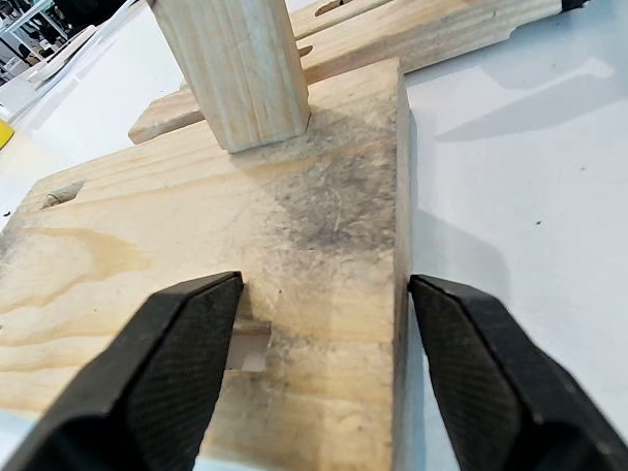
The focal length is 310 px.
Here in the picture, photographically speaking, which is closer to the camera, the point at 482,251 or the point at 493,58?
the point at 482,251

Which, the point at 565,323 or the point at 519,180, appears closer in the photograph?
the point at 565,323

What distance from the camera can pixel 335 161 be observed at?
0.378 feet

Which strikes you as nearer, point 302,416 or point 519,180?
point 302,416

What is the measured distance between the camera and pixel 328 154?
0.389ft

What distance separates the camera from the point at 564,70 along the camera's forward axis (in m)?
0.14

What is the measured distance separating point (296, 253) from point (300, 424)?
0.05 m

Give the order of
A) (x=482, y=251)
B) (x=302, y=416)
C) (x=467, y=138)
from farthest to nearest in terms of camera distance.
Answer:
1. (x=467, y=138)
2. (x=482, y=251)
3. (x=302, y=416)

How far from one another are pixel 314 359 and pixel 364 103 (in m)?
0.10

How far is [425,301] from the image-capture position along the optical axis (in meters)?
0.08

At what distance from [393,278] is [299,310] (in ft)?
0.09

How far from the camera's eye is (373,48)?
171mm

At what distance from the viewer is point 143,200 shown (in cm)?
15.1

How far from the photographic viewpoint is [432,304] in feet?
0.26

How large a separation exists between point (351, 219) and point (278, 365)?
48 millimetres

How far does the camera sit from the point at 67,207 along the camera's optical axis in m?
0.18

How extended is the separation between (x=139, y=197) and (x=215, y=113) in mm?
57

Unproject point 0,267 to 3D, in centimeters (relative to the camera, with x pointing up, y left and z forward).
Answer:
(-1.7, 16.4, 16.6)

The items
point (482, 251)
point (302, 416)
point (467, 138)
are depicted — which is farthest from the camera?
point (467, 138)

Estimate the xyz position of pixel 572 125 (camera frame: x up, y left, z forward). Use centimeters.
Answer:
(4.3, -10.2, 12.4)

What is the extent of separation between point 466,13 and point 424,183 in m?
0.09

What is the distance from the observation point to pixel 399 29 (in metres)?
0.17

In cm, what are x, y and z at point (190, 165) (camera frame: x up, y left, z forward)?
(3.2, 5.8, 15.2)
